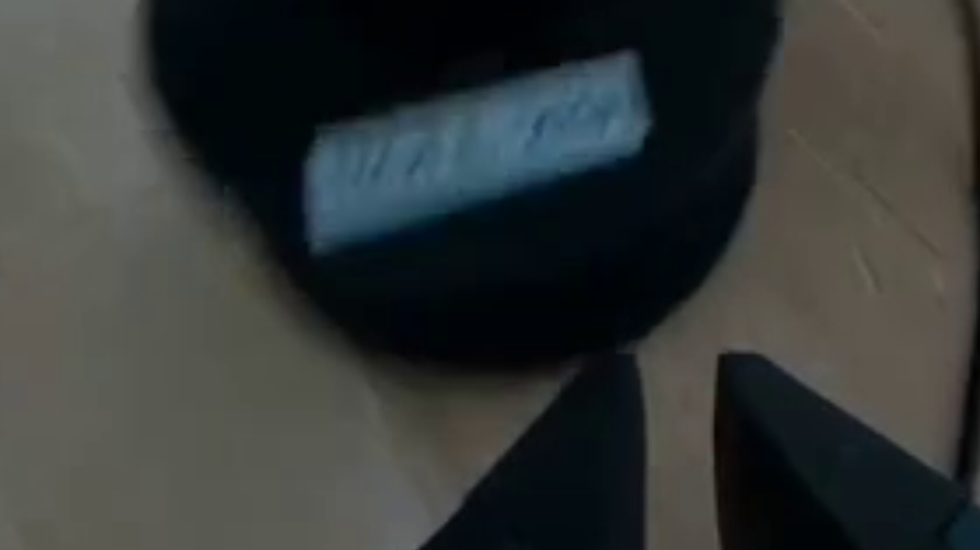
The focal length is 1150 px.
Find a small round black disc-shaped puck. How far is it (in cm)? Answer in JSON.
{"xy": [463, 71], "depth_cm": 11.8}
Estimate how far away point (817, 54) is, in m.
0.15
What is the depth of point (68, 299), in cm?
14.6
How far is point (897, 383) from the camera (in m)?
0.14
